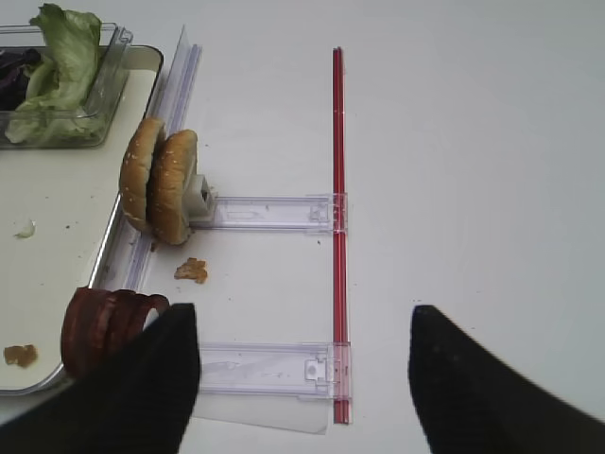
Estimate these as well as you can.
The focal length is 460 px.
> please estimate depth for the patties near (105, 326)
Answer in mm. No need to be exact.
263 mm
> Can you see whether the spot at (243, 97) or the spot at (76, 108) is farther from the camera?
The spot at (243, 97)
> Quick one: depth of the spot at (298, 254)? Answer in mm. No need to be exact.
360 mm
